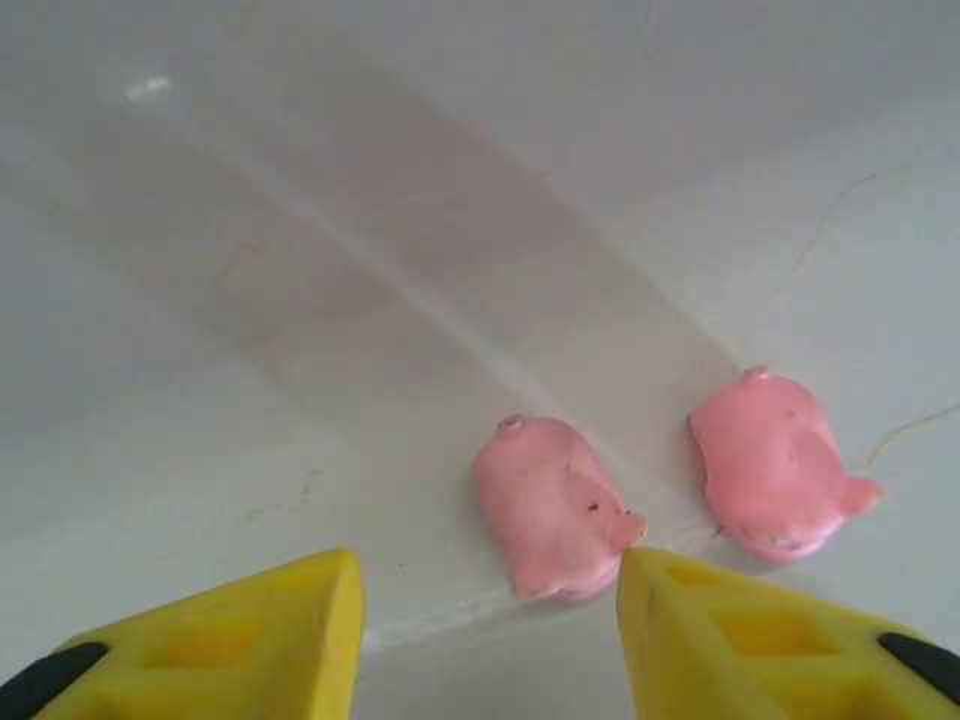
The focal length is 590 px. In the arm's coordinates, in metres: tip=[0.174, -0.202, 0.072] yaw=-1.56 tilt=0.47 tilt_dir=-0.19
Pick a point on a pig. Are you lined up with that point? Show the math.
Pig: pixel (561, 525)
Where the gripper would land: (467, 498)
Offset right in the picture ≈ 0.019 m
Offset up in the picture ≈ -0.001 m
Picture right, in the arm's axes = (cos(yaw), sin(yaw)) = (cos(-1.56), sin(-1.56)) = (0.011, -1.000)
Picture up, in the arm's axes = (-sin(yaw), cos(yaw)) = (1.000, 0.011)
Move = offset right × picture right + offset up × picture up = 0.019 × (0.011, -1.000) + (-0.001) × (1.000, 0.011) = (-0.001, -0.019) m
Target = tip + move = (0.174, -0.202) + (-0.001, -0.019) = (0.173, -0.221) m
Distance to move = √((-0.001)² + (-0.019)²) = 0.019 m
Lined up (within 0.02 m)? 0.019 < 0.02, so yes
